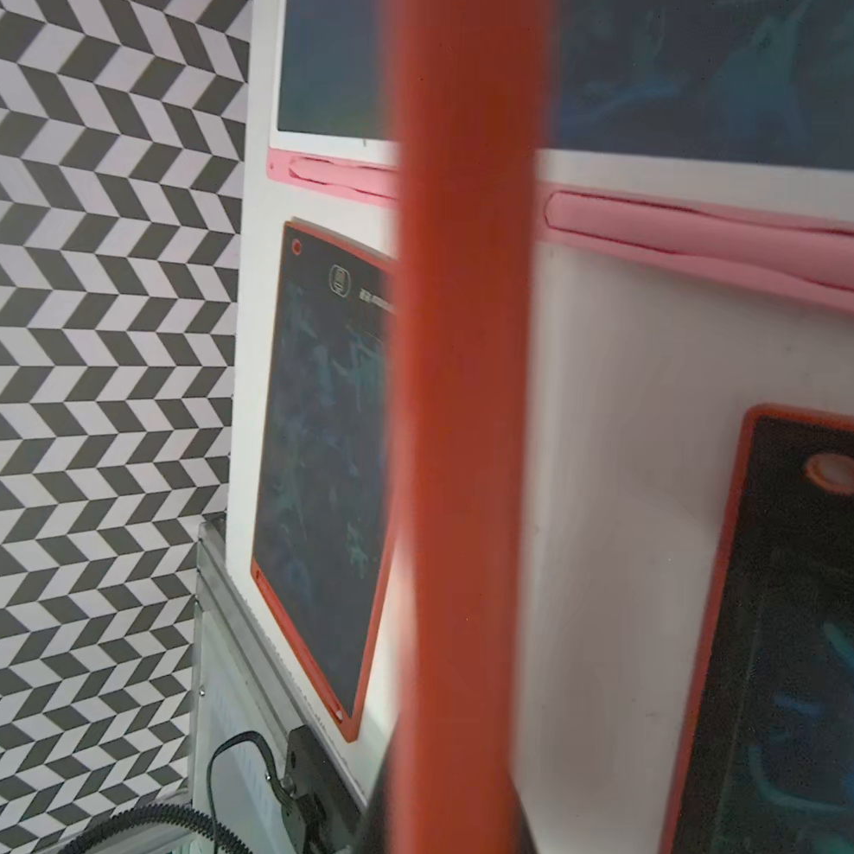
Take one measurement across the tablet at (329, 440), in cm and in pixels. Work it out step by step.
Real size ≈ 21.4 cm
Opposite edges: (311, 683), (345, 239)
Size in the image = √((345 - 311)² + (683 - 239)²) = 445 px
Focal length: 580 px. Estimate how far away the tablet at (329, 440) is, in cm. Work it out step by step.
Depth = focal length × real size / size in the image = 580 × 21.4 / 445 = 27.9 cm
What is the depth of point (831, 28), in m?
0.11
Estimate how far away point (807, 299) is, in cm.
11.7
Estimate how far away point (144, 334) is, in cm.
42.2
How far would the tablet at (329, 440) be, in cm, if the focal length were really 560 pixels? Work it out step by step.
Depth = focal length × real size / size in the image = 560 × 21.4 / 445 = 26.9 cm
